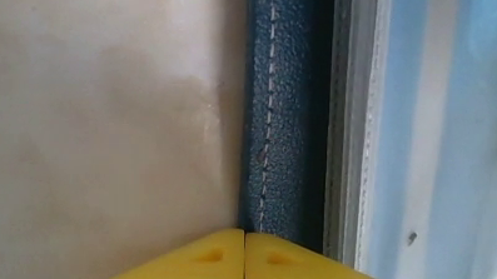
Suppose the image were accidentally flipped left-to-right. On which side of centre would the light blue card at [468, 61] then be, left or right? left
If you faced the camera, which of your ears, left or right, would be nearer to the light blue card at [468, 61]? left
